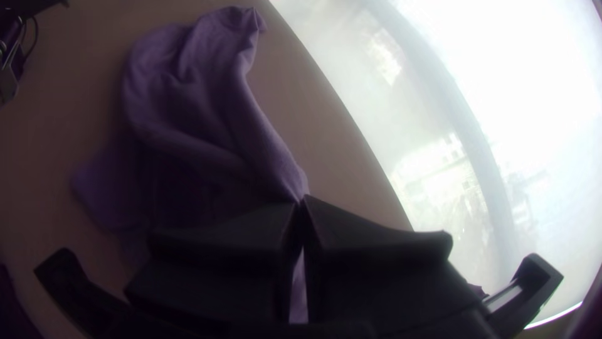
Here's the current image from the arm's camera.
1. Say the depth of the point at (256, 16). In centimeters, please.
37.5 cm.
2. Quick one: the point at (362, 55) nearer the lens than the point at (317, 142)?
No.
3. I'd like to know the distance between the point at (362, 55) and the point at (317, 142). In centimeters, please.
33.1 cm.
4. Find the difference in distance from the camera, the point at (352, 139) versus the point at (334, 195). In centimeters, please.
8.0 cm.
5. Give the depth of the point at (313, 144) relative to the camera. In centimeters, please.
35.5 cm.
